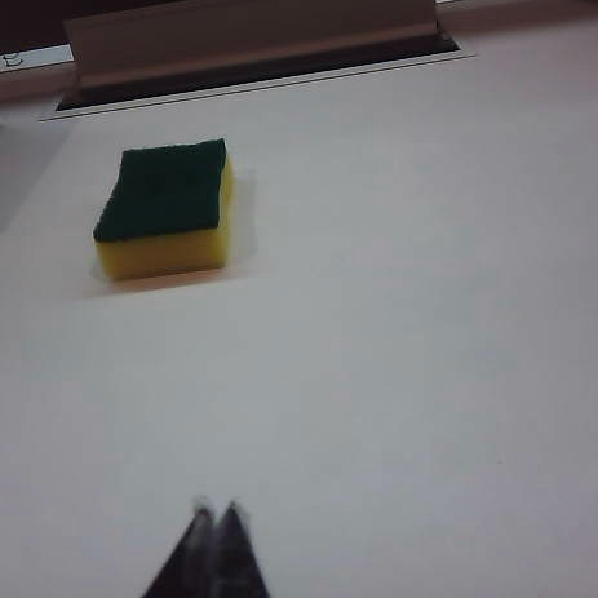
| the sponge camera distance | 32.3 centimetres |
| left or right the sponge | Left |
